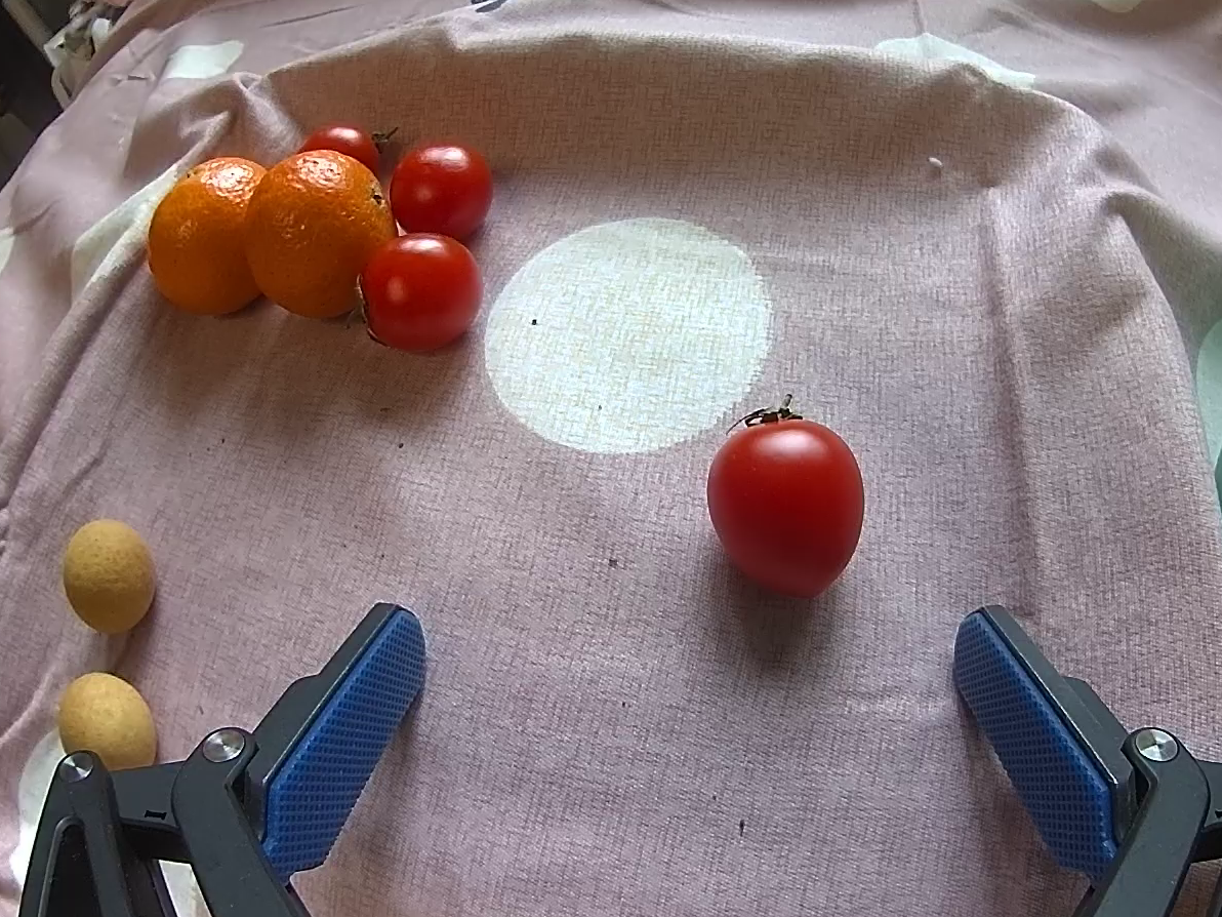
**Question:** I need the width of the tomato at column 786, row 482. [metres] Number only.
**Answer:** 0.028

